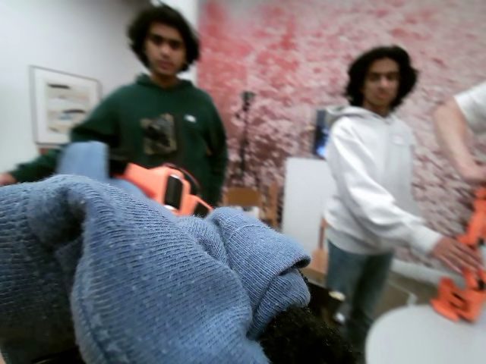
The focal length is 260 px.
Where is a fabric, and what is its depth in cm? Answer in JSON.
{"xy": [372, 208], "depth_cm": 85.1}
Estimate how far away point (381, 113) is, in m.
1.040
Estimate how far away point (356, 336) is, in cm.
114.0
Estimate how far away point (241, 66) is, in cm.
305.0
